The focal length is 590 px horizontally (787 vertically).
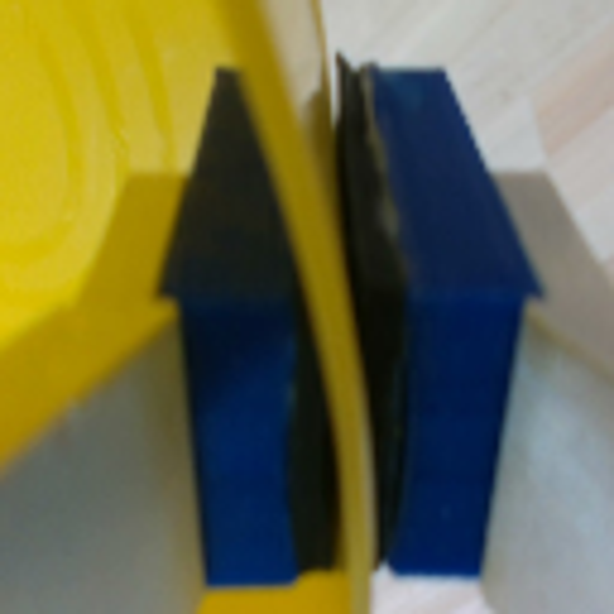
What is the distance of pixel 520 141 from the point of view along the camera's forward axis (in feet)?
1.122

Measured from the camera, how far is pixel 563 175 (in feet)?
1.154

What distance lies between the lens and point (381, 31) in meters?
0.313

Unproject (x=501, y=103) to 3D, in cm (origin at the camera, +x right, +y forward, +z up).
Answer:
(10.8, 33.2, 8.4)

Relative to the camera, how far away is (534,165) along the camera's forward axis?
1.140 ft

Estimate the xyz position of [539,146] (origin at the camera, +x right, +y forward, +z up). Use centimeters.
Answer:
(13.3, 34.4, 6.9)

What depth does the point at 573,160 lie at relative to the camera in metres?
0.348

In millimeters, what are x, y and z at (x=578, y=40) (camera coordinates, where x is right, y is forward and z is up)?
(144, 320, 106)

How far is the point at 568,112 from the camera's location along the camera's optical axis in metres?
0.336

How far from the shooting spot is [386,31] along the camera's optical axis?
12.31 inches

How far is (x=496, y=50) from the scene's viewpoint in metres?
0.320

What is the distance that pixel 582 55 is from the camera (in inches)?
12.72
